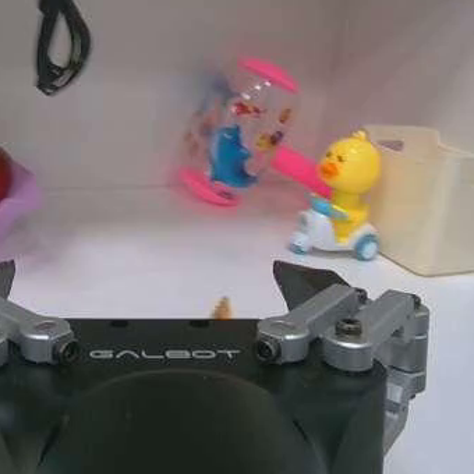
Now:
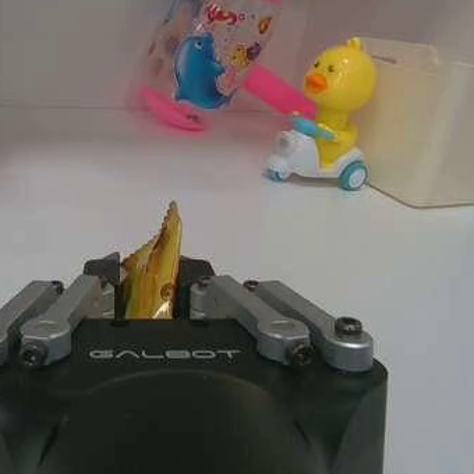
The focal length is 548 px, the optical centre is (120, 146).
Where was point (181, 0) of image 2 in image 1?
[212, 91]
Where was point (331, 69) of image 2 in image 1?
[340, 158]
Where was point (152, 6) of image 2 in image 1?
[187, 98]
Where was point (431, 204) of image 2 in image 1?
[437, 272]
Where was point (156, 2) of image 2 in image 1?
[191, 94]
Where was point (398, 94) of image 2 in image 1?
[401, 177]
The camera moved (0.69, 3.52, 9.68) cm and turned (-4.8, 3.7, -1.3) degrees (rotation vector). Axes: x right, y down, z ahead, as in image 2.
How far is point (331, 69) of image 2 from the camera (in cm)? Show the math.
Same point in image 1: (340, 158)
Lens distortion: small
With the camera's turn undone = (340, 158) rotated by (4.8, -3.7, 1.3) degrees = (300, 117)
Shift in y = 117 - 69 = 48 px
Pixels from centre = 117 - 146 = -29 px
Depth = (focal length * move down - pixels from centre * move ahead) / shift = (548 * 3.52 - (-29) * 9.68) / 48 = (1928.96 - (-280.72)) / 48 = 2209.68 / 48 = 46.0 cm
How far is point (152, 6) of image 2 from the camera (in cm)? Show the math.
Same point in image 1: (187, 98)
Lens distortion: small
With the camera's turn undone = (187, 98) rotated by (4.8, -3.7, 1.3) degrees = (153, 53)
Shift in y = 53 - 6 = 47 px
Pixels from centre = 53 - 146 = -93 px
Depth = (focal length * move down - pixels from centre * move ahead) / shift = (548 * 3.52 - (-93) * 9.68) / 47 = (1928.96 - (-900.24)) / 47 = 2829.2 / 47 = 60.2 cm
